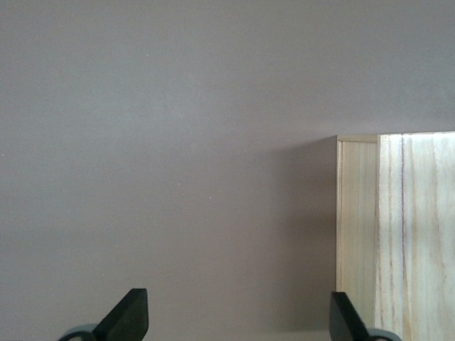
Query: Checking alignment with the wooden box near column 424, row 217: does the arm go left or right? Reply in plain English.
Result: The wooden box? right.
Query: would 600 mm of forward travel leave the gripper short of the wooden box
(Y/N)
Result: N
